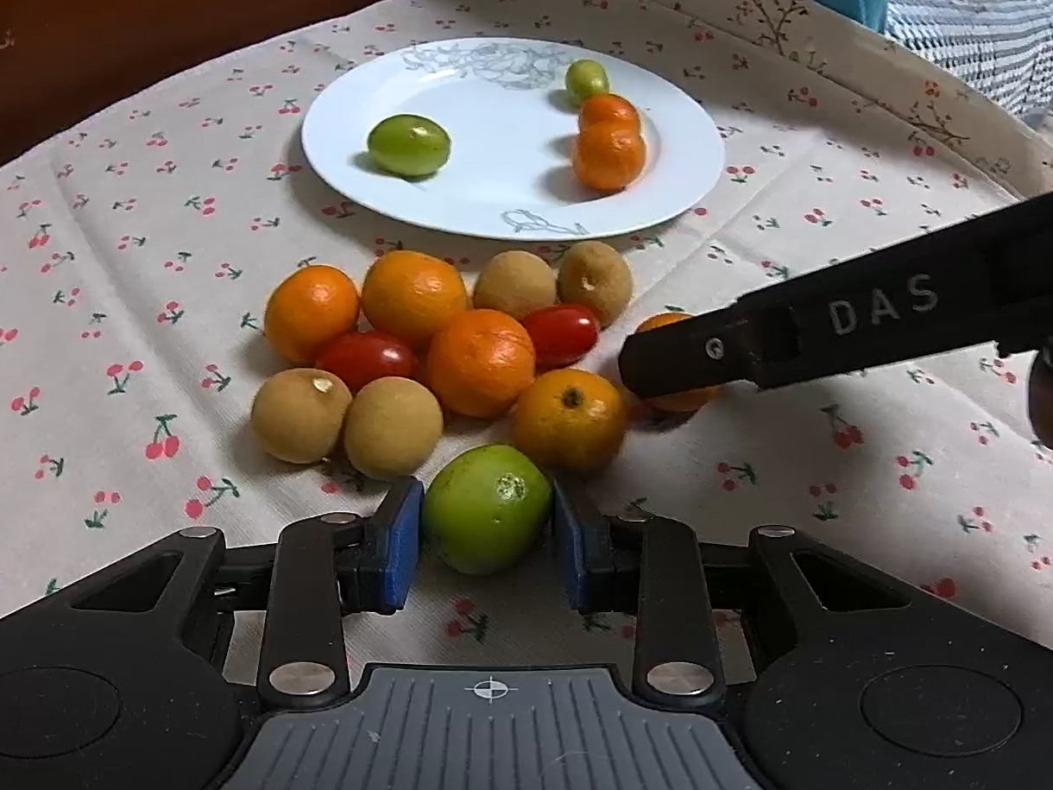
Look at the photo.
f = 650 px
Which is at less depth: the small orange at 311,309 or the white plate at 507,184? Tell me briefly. The small orange is closer to the camera.
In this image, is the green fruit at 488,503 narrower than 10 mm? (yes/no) no
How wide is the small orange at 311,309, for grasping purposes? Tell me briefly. The small orange at 311,309: about 33 mm.
